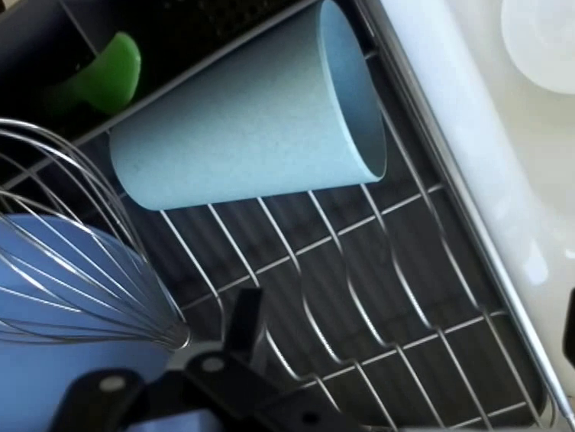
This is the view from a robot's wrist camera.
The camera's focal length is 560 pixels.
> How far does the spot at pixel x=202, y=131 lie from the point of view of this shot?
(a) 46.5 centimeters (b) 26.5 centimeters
(b) 26.5 centimeters
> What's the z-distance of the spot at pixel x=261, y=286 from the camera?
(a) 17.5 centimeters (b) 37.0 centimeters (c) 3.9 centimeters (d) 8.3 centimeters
(b) 37.0 centimeters
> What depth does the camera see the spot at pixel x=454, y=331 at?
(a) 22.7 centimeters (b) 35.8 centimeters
(b) 35.8 centimeters
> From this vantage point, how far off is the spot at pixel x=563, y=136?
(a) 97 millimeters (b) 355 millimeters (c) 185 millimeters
(b) 355 millimeters
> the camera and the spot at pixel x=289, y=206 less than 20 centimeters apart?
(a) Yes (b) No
(b) No
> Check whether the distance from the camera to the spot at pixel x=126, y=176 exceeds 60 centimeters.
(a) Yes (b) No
(b) No
